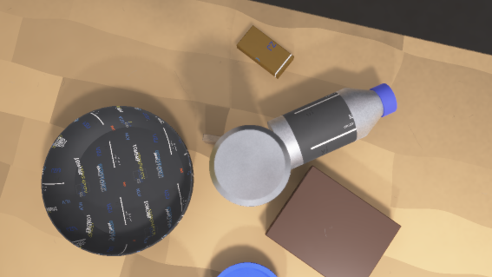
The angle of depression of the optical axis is 79°.
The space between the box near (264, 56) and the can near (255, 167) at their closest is 3.1 in.
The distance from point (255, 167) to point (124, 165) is 7.3 in.
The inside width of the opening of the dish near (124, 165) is 5.3 in.
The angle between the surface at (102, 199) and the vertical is 90°.
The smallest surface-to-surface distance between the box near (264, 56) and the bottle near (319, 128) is 1.8 in.
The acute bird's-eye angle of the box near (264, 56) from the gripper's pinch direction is 38°.
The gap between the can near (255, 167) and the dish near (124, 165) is 1.2 in.
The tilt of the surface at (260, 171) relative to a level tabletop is 0°.
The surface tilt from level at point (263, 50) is 0°.
